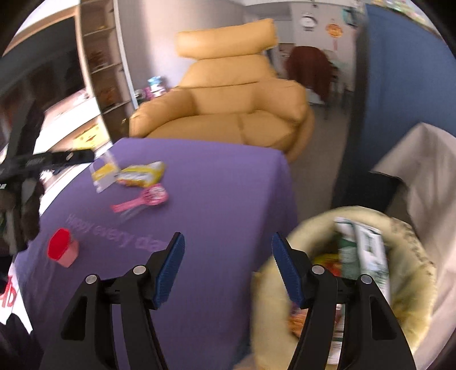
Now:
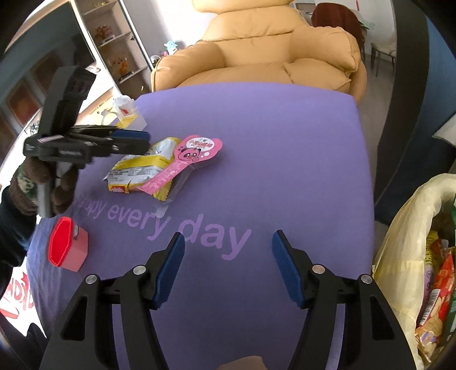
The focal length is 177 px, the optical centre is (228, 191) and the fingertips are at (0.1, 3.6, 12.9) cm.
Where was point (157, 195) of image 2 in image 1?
[127, 221]
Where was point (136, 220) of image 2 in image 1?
[114, 236]
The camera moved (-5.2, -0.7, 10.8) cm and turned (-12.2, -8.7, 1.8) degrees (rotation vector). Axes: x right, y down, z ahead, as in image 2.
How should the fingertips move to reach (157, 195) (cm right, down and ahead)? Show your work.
Match in image 1: (127, 221)
Lens distortion: too large to triangulate
Estimated depth ≈ 15.1 cm
Right of the camera ≈ -6.4 cm
Down from the camera ≈ 0.4 cm
From the fingertips = (right, down, depth) - fingertips = (-6.4, 0.4, 15.1) - (0.1, 3.6, 12.9) = (-6.5, -3.2, 2.2) cm
Between the fingers? no
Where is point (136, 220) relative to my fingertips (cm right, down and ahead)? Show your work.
Match in image 1: (114, 236)
Lens distortion: too large to triangulate
Estimated depth ≈ 16.2 cm
Right of the camera ≈ -9.4 cm
Down from the camera ≈ 2.9 cm
From the fingertips = (right, down, depth) - fingertips = (-9.4, 2.9, 16.2) - (0.1, 3.6, 12.9) = (-9.5, -0.7, 3.3) cm
Between the fingers? no
